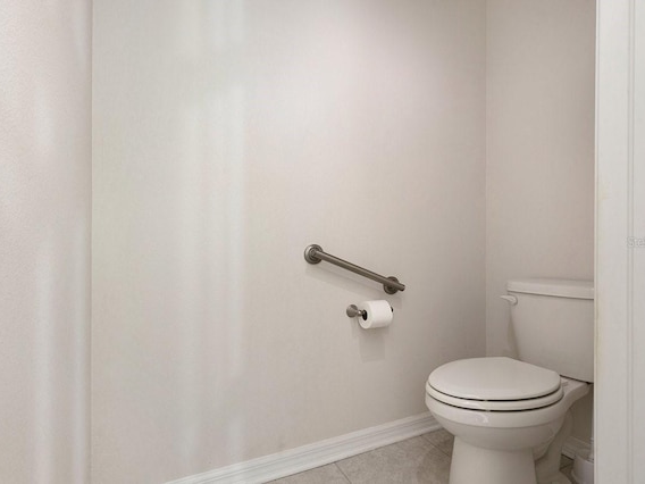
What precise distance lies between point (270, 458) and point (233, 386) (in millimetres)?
326

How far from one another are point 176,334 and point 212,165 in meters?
0.59

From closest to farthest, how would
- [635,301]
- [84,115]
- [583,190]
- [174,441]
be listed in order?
[635,301] → [84,115] → [174,441] → [583,190]

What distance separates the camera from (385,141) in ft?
5.47

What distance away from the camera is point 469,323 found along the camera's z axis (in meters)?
1.89

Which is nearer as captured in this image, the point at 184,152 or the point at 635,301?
the point at 635,301

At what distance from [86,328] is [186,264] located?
34cm

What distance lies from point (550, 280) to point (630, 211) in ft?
3.57

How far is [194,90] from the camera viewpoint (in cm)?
129

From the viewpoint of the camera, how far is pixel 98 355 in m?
1.16

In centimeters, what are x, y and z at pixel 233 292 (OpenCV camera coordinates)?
(-32, 18, 135)

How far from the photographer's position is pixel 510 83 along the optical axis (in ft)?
5.98

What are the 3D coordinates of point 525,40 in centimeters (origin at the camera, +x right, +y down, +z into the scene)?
(94, -94, 175)

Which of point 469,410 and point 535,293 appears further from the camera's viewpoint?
point 535,293

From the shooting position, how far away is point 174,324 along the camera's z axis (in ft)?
4.15

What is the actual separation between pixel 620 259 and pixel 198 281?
3.77ft

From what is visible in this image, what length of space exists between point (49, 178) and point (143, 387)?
79 cm

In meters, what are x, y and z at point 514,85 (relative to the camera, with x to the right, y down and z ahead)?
(0.92, -0.75, 1.80)

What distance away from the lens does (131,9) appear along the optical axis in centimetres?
119

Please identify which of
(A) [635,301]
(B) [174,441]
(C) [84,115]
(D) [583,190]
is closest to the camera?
(A) [635,301]

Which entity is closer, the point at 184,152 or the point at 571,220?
the point at 184,152

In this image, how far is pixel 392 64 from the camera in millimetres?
1671

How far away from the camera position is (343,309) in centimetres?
156
